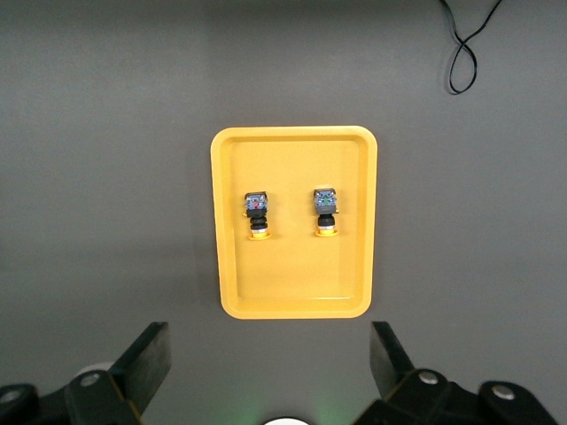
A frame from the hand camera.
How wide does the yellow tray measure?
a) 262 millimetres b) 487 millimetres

a) 262 millimetres

